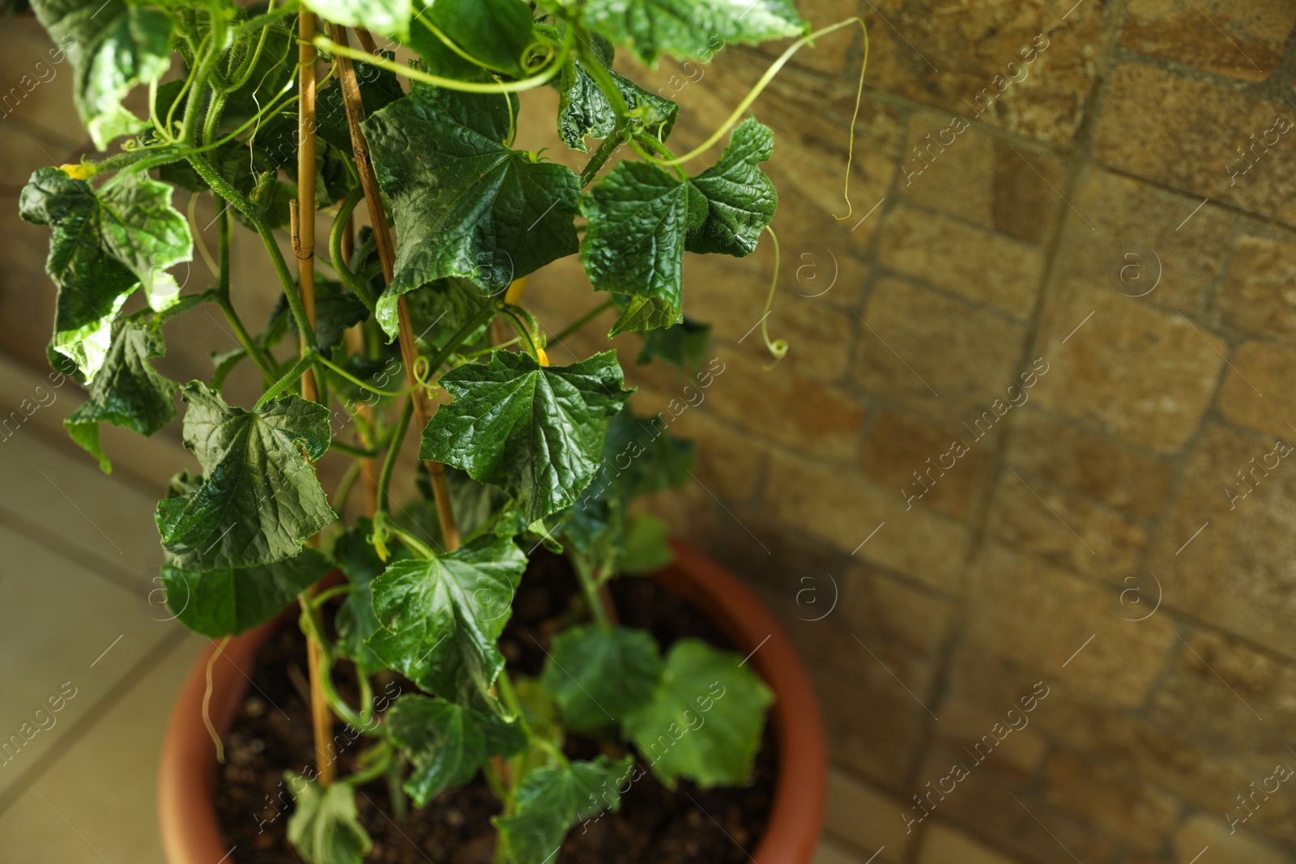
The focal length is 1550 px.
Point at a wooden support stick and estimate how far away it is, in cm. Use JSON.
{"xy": [388, 274], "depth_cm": 73.0}
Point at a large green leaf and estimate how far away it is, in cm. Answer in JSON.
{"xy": [468, 193], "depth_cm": 68.2}
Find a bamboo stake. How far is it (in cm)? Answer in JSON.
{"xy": [304, 291], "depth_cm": 76.4}
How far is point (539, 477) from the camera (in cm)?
70.1
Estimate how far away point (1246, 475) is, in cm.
96.0
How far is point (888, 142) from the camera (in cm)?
94.8
